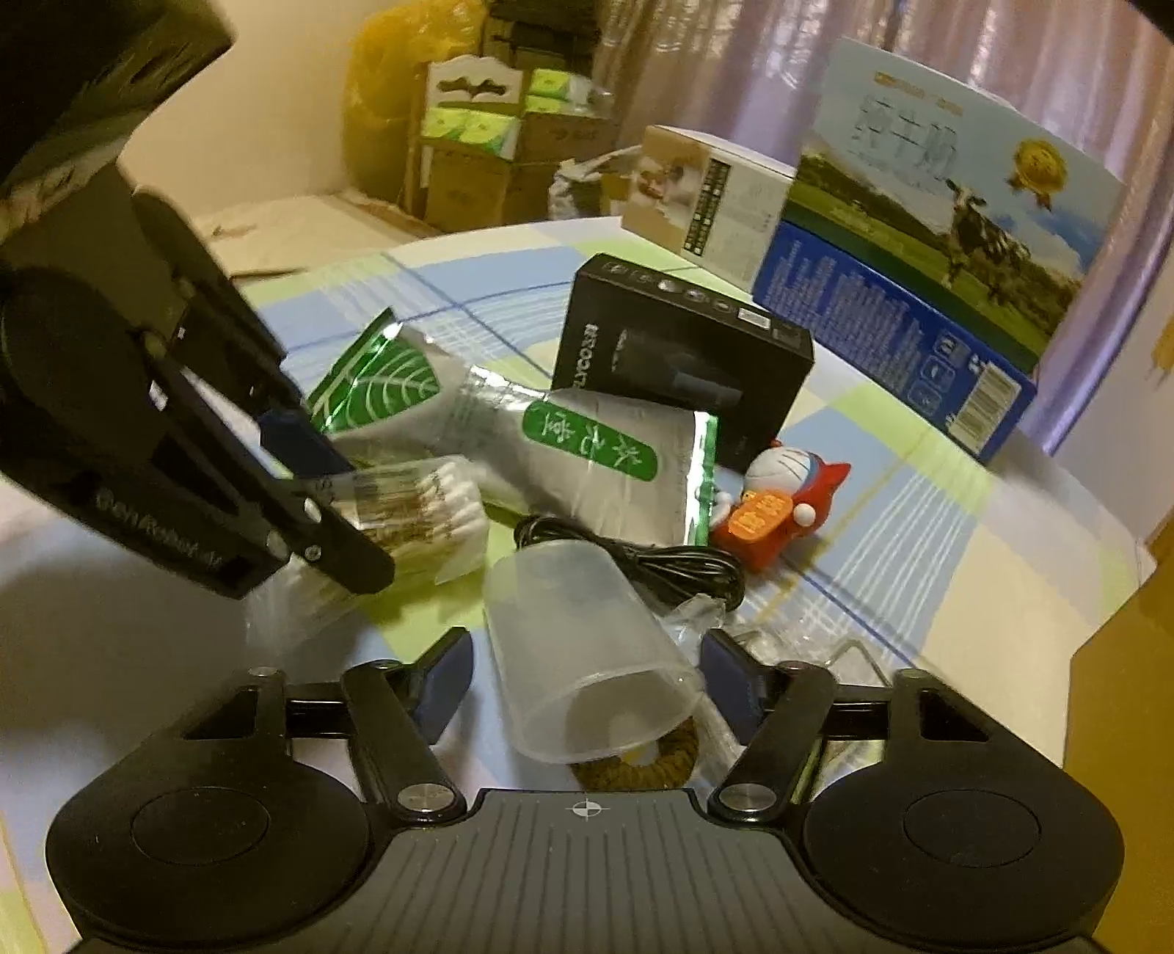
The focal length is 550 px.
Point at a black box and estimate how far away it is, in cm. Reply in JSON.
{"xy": [642, 332], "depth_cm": 26.6}
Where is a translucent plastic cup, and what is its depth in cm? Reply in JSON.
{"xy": [593, 677], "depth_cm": 11.8}
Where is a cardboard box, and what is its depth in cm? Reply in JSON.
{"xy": [919, 173], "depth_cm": 33.1}
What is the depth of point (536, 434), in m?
0.23
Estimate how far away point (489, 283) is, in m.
0.40
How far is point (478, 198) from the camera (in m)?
1.07
